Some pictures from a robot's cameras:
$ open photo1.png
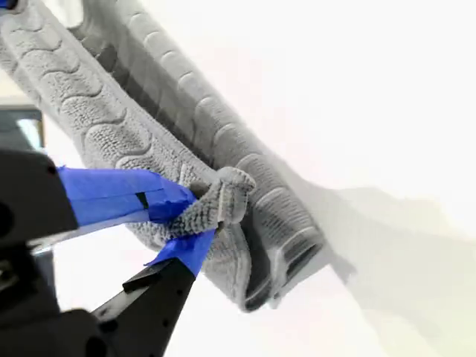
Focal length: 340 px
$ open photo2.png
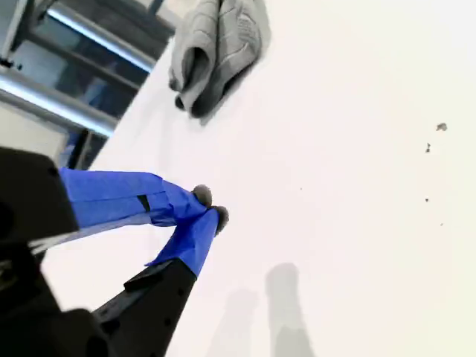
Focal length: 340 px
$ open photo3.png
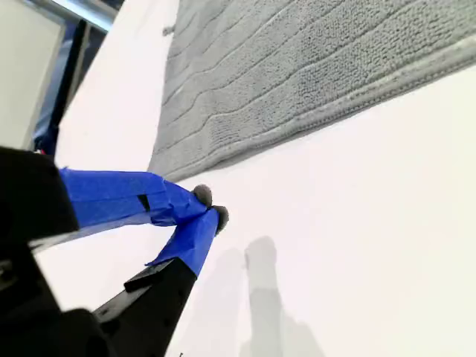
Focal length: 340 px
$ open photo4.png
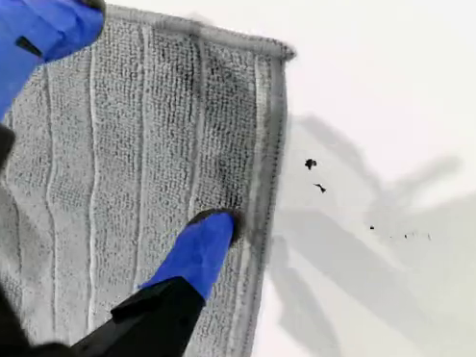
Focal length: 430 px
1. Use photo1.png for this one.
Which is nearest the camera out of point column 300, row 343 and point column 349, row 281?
point column 349, row 281
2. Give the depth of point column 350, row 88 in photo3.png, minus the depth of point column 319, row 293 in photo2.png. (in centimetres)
2.4
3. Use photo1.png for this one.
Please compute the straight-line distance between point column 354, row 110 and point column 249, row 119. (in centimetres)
6.2
